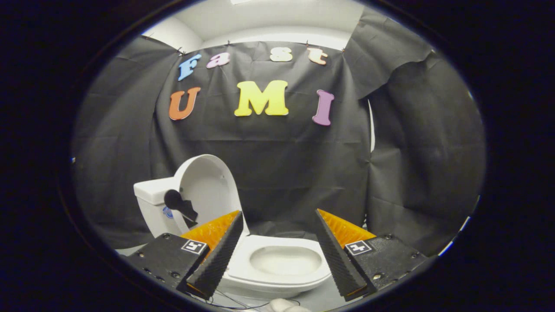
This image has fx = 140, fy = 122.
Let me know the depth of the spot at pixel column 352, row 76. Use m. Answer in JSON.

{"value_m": 0.827}

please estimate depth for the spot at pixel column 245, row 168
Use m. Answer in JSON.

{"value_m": 1.015}

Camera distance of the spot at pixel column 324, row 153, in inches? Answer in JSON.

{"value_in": 39.7}

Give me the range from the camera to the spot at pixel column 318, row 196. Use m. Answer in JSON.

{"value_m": 1.039}

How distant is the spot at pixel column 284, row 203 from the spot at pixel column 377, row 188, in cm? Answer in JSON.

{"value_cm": 73.1}

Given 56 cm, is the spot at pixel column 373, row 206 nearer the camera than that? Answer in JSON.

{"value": false}

